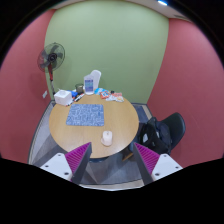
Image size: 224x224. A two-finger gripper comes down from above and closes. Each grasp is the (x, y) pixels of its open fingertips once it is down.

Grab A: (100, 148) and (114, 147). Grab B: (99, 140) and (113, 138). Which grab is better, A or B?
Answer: B

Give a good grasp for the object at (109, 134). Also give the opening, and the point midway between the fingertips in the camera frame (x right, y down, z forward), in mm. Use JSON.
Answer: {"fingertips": [[99, 139], [112, 138]], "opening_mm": 87, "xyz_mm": [-38, 180, 553]}

